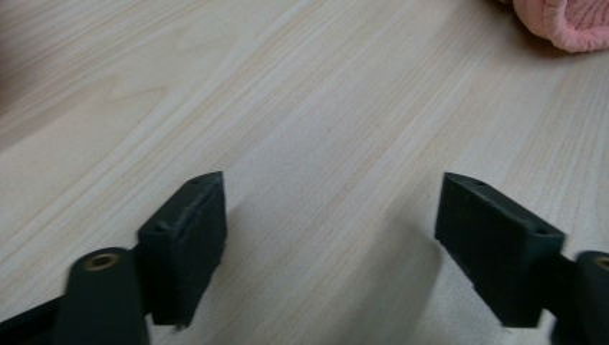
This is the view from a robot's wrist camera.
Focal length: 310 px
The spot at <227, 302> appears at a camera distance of 9.5 cm.
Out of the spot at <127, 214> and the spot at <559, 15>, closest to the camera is the spot at <127, 214>.
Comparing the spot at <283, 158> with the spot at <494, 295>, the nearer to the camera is the spot at <494, 295>.
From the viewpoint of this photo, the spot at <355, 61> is 14.2 cm away.
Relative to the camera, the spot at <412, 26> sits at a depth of 15.3 cm.
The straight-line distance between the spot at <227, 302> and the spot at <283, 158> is 5.3 cm.
